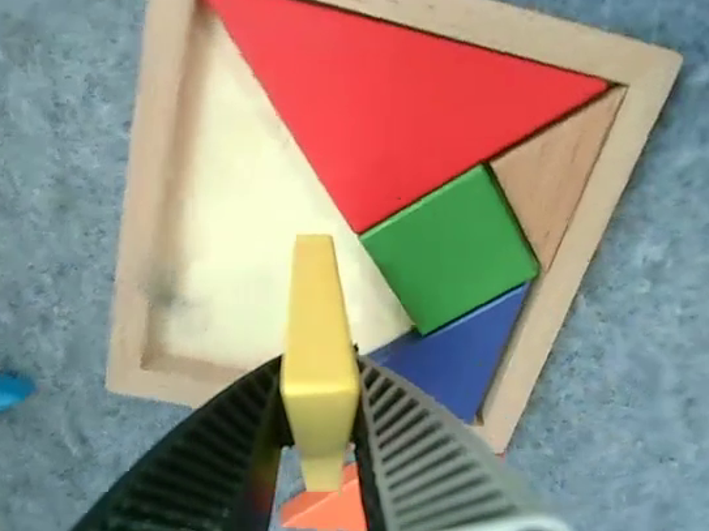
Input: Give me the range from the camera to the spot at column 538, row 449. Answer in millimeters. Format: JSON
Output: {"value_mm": 196}
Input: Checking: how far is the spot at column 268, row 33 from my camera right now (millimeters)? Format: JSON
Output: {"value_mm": 132}
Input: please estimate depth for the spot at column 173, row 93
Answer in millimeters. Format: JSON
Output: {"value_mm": 137}
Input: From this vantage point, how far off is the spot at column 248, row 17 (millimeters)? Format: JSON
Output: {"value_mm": 131}
